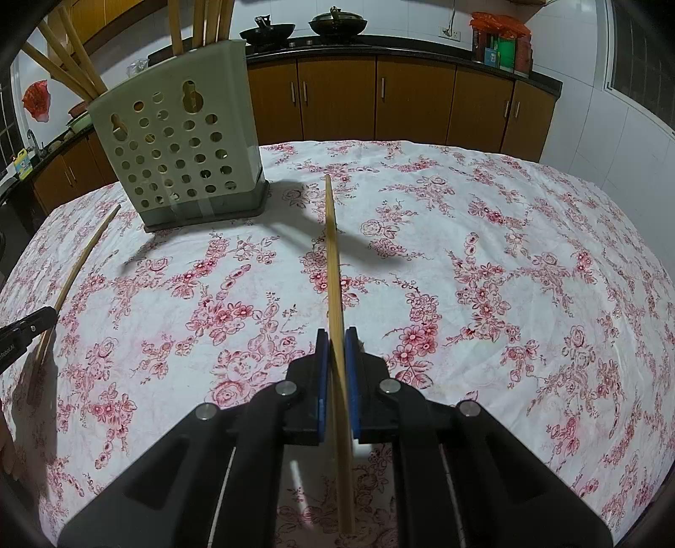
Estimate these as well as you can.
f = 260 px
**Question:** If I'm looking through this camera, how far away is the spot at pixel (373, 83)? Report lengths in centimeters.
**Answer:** 100.3 centimeters or so.

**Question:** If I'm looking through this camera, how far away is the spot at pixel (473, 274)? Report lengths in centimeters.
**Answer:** 15.9 centimeters or so.

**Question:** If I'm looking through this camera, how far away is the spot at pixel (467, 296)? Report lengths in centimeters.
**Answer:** 14.7 centimeters or so.

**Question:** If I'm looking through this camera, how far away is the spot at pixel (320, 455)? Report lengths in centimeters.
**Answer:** 9.5 centimeters or so.

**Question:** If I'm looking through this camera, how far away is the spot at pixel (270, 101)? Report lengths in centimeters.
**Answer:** 106.1 centimeters or so.

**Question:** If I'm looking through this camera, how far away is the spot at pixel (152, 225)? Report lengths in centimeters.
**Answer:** 20.3 centimeters or so.

